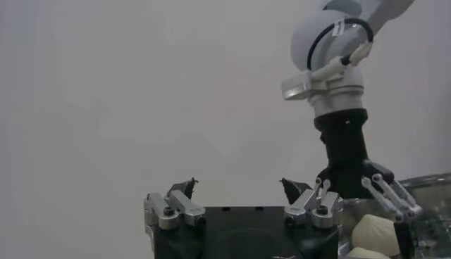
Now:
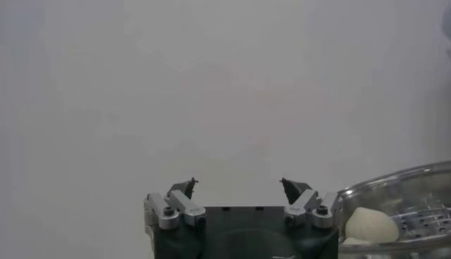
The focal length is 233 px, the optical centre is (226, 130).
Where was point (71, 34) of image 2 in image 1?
[79, 27]
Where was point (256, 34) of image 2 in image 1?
[267, 31]
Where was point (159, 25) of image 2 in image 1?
[168, 19]
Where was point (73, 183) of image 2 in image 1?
[79, 176]
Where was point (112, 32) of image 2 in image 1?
[120, 26]
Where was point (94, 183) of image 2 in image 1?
[99, 177]
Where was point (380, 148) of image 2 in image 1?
[390, 151]
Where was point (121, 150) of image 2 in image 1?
[127, 146]
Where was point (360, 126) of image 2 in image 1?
[370, 128]
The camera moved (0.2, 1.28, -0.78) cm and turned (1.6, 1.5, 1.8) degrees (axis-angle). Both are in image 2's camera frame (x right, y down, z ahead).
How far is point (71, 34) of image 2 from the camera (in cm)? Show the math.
In image 1: (79, 27)
Lens distortion: small
Corrected for the turn = (79, 27) rotated by (-1.6, -1.5, -1.8) degrees = (69, 38)
Disparity in y = 38 - 34 = 4 px, too small to triangulate
Estimated depth ≈ 58.0 cm
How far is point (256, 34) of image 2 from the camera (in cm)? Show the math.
In image 1: (267, 31)
Lens distortion: small
Corrected for the turn = (267, 31) rotated by (-1.6, -1.5, -1.8) degrees = (257, 38)
Disparity in y = 38 - 34 = 4 px, too small to triangulate
Estimated depth ≈ 67.4 cm
